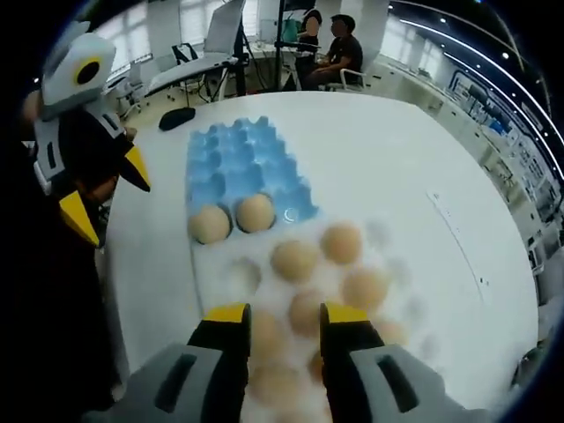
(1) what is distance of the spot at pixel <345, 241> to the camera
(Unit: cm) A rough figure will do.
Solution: 17 centimeters.
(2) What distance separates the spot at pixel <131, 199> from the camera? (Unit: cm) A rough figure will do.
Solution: 24 centimeters.
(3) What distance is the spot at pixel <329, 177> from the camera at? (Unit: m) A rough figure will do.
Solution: 0.28 meters.
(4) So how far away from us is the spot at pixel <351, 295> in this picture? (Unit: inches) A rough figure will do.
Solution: 6 inches.
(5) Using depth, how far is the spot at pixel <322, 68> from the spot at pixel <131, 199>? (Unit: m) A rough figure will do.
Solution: 1.96 meters.
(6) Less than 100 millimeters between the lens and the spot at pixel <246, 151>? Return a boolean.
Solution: False
